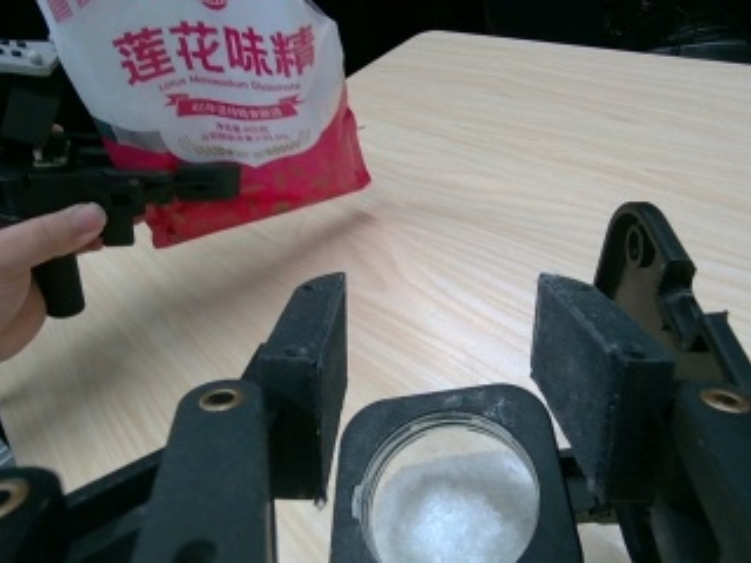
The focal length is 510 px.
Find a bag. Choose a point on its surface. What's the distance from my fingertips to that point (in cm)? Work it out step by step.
Where the fingertips would meet: at (438, 311), depth: about 11.2 cm
Bag: at (207, 76), depth: about 27.2 cm
Ahead = object depth - fingertip depth = 27.2 - 11.2 = 16.0 cm
Right of the fingertips: about -11.1 cm
Down from the fingertips: about -11.6 cm
Straight-line distance = sqrt(ahead^2 + right^2 + down^2) = sqrt(16.0^2 + (-11.1)^2 + (-11.6)^2) = 22.7 cm
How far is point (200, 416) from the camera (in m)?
0.064
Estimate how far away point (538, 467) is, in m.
0.155
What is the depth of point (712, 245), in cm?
30.5
